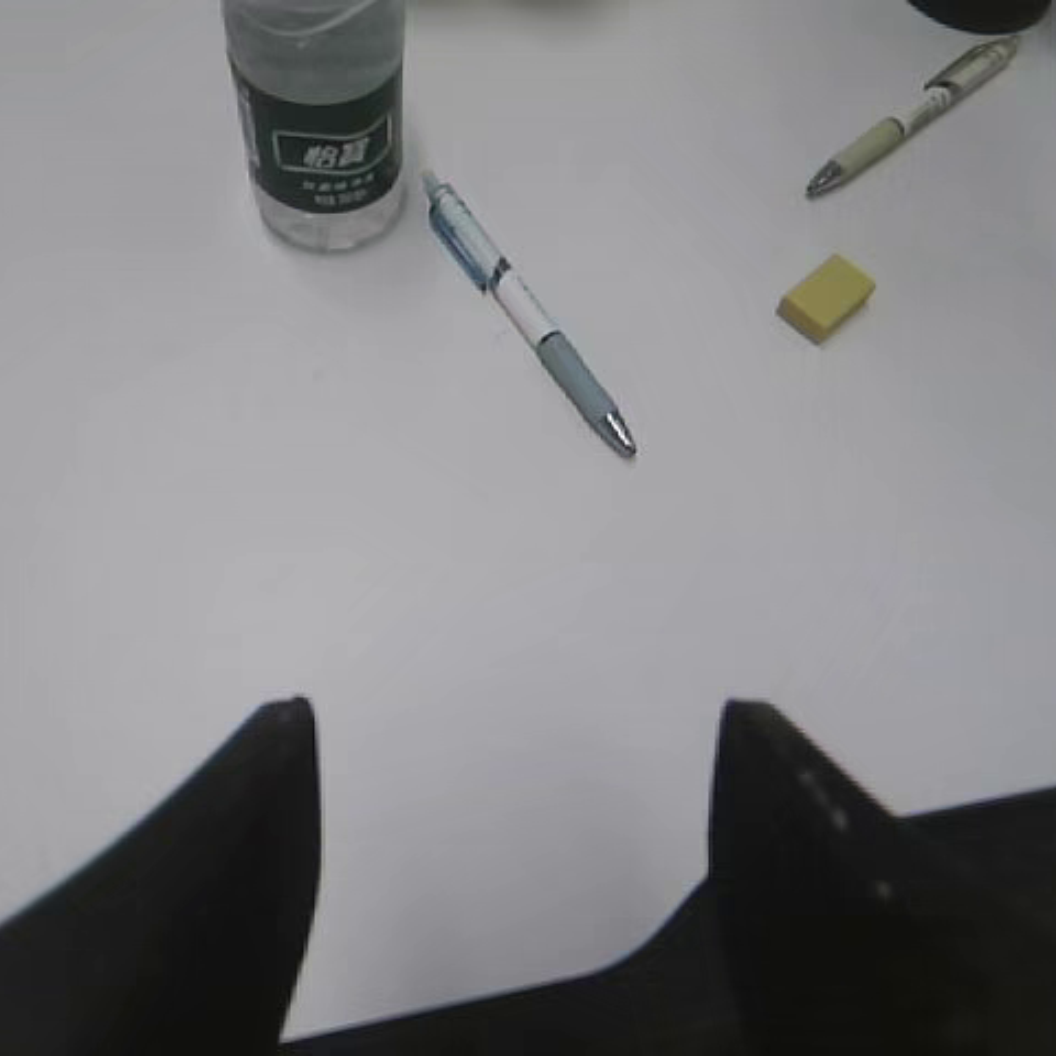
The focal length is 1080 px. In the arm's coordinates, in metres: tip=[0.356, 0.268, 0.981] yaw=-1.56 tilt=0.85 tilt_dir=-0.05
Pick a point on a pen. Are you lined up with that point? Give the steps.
Pen: pixel (467, 240)
Where the gripper would land if it went straight down: (442, 961)
Offset right in the picture ≈ 0.002 m
Offset up in the picture ≈ 0.256 m
Picture right, in the arm's axes = (cos(yaw), sin(yaw)) = (cos(-1.56), sin(-1.56)) = (0.011, -1.000)
Picture up, in the arm's axes = (-sin(yaw), cos(yaw)) = (1.000, 0.011)
Move = offset right × picture right + offset up × picture up = 0.002 × (0.011, -1.000) + 0.256 × (1.000, 0.011) = (0.256, 0.001) m
Target = tip + move = (0.356, 0.268) + (0.256, 0.001) = (0.612, 0.269) m
Length of the move = √(0.256² + 0.001²) = 0.256 m
Lined up (within 0.02 m)? 0.256 ≥ 0.02, so no
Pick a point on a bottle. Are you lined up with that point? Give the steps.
Bottle: pixel (315, 64)
Where the gripper would land if it went straight down: (442, 961)
Offset right in the picture ≈ -0.050 m
Offset up in the picture ≈ 0.247 m
Picture right, in the arm's axes = (cos(yaw), sin(yaw)) = (cos(-1.56), sin(-1.56)) = (0.011, -1.000)
Picture up, in the arm's axes = (-sin(yaw), cos(yaw)) = (1.000, 0.011)
Move = offset right × picture right + offset up × picture up = -0.050 × (0.011, -1.000) + 0.247 × (1.000, 0.011) = (0.246, 0.053) m
Target = tip + move = (0.356, 0.268) + (0.246, 0.053) = (0.602, 0.321) m
Length of the move = √(0.246² + 0.053²) = 0.252 m
Lined up (within 0.02 m)? 0.252 ≥ 0.02, so no
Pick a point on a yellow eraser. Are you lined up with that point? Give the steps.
Yellow eraser: pixel (837, 287)
Where the gripper would land if it went straight down: (442, 961)
Offset right in the picture ≈ 0.145 m
Offset up in the picture ≈ 0.240 m
Picture right, in the arm's axes = (cos(yaw), sin(yaw)) = (cos(-1.56), sin(-1.56)) = (0.011, -1.000)
Picture up, in the arm's axes = (-sin(yaw), cos(yaw)) = (1.000, 0.011)
Move = offset right × picture right + offset up × picture up = 0.145 × (0.011, -1.000) + 0.240 × (1.000, 0.011) = (0.242, -0.142) m
Target = tip + move = (0.356, 0.268) + (0.242, -0.142) = (0.598, 0.126) m
Length of the move = √(0.242² + (-0.142)²) = 0.281 m
Lined up (within 0.02 m)? 0.281 ≥ 0.02, so no
